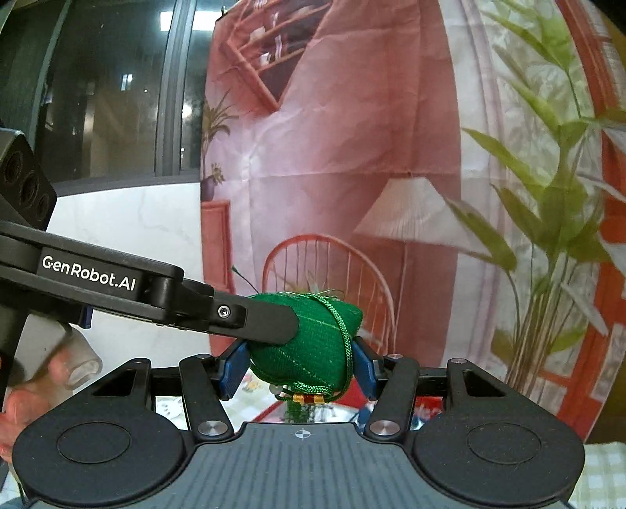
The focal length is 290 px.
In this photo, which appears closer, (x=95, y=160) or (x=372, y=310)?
(x=372, y=310)

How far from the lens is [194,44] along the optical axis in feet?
3.619

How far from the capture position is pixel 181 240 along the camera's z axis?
113.3cm

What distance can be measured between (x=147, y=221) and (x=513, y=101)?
1.226m

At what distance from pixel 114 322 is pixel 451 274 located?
1.192 metres

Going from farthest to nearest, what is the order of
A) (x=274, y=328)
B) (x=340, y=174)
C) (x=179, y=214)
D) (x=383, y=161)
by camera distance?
(x=179, y=214), (x=340, y=174), (x=383, y=161), (x=274, y=328)

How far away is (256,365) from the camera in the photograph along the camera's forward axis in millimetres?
140

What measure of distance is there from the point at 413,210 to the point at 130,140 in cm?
125.3

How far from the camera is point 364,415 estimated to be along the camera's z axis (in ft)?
1.097

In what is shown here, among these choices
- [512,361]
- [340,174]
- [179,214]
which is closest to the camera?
[512,361]

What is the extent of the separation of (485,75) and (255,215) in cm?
69.1

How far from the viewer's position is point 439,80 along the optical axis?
42.7 centimetres

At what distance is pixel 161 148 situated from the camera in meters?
1.174

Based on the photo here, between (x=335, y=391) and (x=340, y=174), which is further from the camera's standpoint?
(x=340, y=174)

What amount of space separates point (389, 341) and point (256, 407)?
31.1 centimetres

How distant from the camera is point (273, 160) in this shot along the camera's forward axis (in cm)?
74.9

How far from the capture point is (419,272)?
0.538 m

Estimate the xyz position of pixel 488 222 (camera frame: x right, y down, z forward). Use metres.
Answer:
(0.333, -0.089, 0.431)

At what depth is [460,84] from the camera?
0.402 m

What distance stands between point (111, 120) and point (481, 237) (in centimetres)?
148.7

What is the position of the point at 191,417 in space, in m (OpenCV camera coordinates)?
(-0.025, 0.034, 0.060)

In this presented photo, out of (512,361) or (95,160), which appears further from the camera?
(95,160)

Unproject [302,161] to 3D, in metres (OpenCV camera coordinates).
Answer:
(0.009, -0.273, 0.685)
